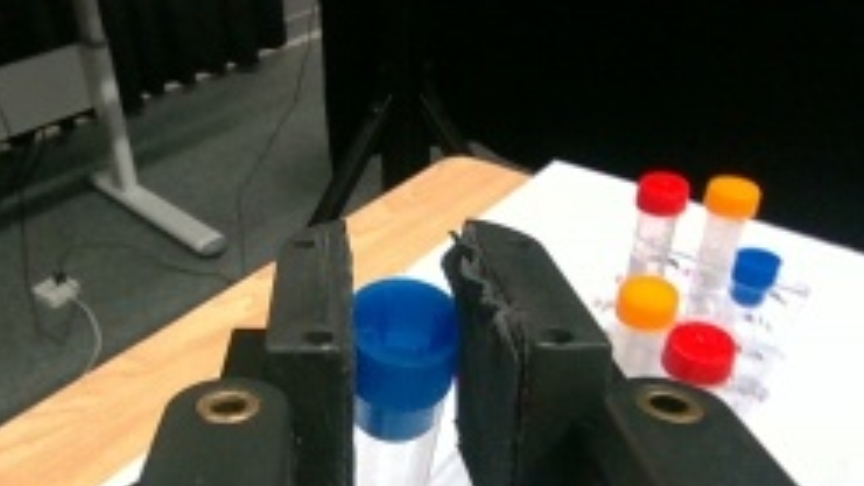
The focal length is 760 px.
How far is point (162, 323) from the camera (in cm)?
146.5
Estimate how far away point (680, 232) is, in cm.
52.3
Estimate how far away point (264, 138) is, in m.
2.13
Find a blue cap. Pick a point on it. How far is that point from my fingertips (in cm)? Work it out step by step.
Where the fingertips would meet: pixel (396, 314), depth ≈ 11.4 cm
Blue cap: pixel (407, 333), depth ≈ 9.2 cm
Forward = object depth - fingertip depth = 9.2 - 11.4 = -2.2 cm
Right of the fingertips ≈ 0.0 cm
Down from the fingertips ≈ 0.1 cm
Total distance = sqrt(forward^2 + right^2 + down^2) = sqrt((-2.2)^2 + 0.0^2 + 0.1^2) = 2.2 cm
